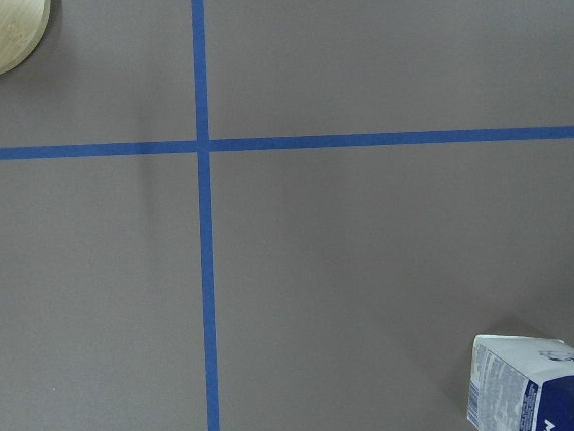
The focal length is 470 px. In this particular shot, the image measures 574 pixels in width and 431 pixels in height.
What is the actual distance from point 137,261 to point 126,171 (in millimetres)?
75

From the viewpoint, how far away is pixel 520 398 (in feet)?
0.976

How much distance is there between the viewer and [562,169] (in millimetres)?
382

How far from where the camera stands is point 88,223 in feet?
1.287

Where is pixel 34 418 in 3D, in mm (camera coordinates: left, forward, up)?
(211, 392, -169)

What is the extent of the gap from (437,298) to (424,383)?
2.79 inches

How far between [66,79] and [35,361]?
9.30 inches

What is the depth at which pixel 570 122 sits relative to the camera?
1.255ft

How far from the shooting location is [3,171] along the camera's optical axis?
0.395 meters

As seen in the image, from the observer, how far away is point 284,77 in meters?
0.390

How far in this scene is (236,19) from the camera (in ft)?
1.283

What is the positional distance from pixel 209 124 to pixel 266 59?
71mm

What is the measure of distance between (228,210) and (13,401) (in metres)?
0.241

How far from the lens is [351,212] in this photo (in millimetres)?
387

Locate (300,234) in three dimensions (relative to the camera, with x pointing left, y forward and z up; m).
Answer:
(-0.011, 0.388, -0.015)

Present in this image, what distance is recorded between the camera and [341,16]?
0.389m

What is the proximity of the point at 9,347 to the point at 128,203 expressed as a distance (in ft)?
0.513

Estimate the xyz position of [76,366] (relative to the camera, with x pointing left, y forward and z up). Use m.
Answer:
(0.175, 0.391, -0.125)
